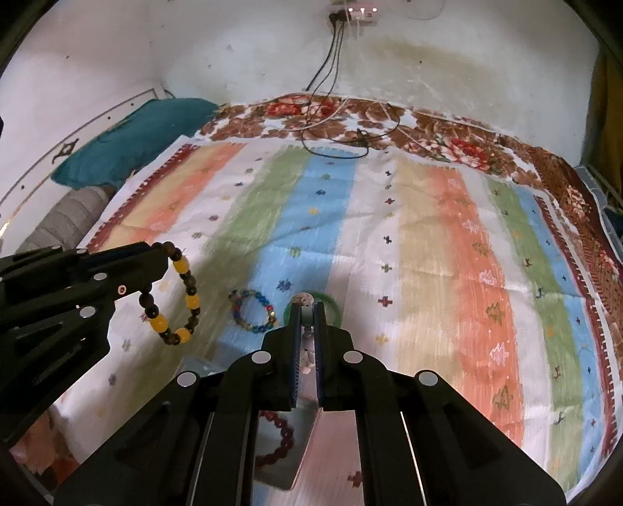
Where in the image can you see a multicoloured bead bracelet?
(235, 307)

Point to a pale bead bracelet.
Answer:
[303, 299]

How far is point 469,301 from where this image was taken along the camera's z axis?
0.976 feet

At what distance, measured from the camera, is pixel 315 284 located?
1.092 ft

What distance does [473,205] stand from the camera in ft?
1.495

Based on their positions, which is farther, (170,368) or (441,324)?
(441,324)

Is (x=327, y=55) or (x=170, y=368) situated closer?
(x=170, y=368)

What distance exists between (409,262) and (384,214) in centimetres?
11.4

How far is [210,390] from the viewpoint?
65 millimetres

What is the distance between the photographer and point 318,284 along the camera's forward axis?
33.2 cm

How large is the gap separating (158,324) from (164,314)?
0.224m

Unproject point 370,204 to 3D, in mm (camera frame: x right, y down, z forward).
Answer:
(116, -96, 450)

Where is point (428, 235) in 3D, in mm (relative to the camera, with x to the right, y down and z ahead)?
(207, -33, 387)

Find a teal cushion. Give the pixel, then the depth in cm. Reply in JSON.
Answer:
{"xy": [128, 144], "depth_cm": 54.6}

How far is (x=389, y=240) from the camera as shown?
1.241 feet

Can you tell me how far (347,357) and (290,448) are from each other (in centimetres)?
20.2

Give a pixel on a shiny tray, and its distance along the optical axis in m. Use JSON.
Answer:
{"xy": [198, 363], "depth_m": 0.251}

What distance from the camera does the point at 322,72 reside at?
715 mm

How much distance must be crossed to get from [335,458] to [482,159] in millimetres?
845

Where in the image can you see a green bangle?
[335, 307]

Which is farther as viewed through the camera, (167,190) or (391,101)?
(391,101)

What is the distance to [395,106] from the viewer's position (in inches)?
27.84

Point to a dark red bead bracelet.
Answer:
(285, 436)
